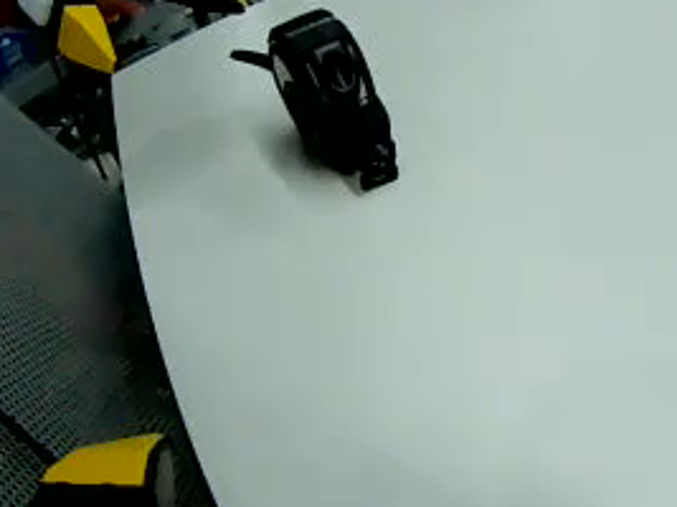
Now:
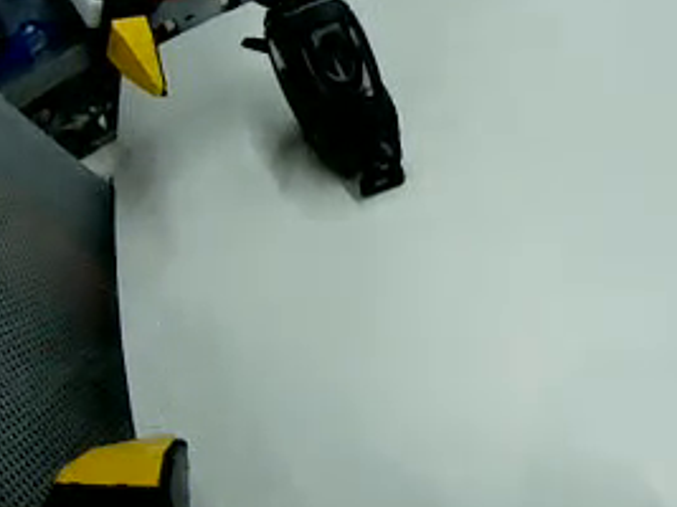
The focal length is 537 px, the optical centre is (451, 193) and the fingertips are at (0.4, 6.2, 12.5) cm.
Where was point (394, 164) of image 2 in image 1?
[389, 163]
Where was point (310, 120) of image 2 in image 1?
[309, 125]
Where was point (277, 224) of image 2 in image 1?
[279, 223]
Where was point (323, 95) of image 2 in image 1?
[324, 104]
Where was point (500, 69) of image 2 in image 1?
[478, 78]
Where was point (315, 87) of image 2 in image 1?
[318, 98]
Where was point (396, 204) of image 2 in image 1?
[392, 204]
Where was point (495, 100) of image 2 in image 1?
[475, 105]
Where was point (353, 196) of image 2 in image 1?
[353, 192]
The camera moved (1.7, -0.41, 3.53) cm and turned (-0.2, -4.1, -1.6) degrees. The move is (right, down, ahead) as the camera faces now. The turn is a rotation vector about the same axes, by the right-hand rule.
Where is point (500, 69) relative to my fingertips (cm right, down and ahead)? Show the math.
Same point in image 1: (478, 78)
Lens distortion: small
Without the rotation = (478, 78) rotated by (0.2, 4.1, 1.6) degrees = (520, 77)
Parallax in x = 520 - 500 = 20 px
Pixels from centre = 520 - 451 = 69 px
Depth = (focal length × move right - pixels from centre × move ahead) / parallax = (537 × 1.7 - 69 × 3.53) / 20 = (912.9 - 243.57) / 20 = 669.33 / 20 = 33.5 cm
Right of the camera ≈ 3.2 cm
Down from the camera ≈ -7.9 cm
From the fingertips = (right, down, depth) - fingertips = (3.2, -7.9, 33.5) - (0.4, 6.2, 12.5) = (2.8, -14.1, 21.0) cm
Would the fingertips close on that exact spot? no
